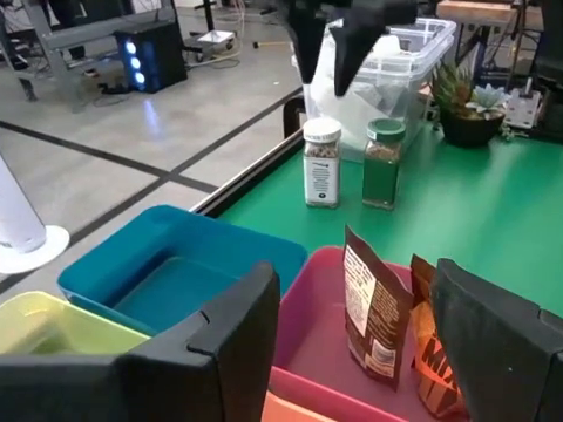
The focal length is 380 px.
Looking at the image, the reddish-brown packet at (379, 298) is positioned relative to the white-capped jar at (321, 128) in this vertical direction: down.
Relative to the gripper, the dark green jar at (387, 129) is on the right.
The reddish-brown packet is the target; the vertical direction the dark green jar at (387, 129) needs to travel in the image is down.
On the horizontal axis of the image, the reddish-brown packet is positioned relative to the gripper on the right.
versus the white-capped jar at (321, 128), the reddish-brown packet in camera depth: closer
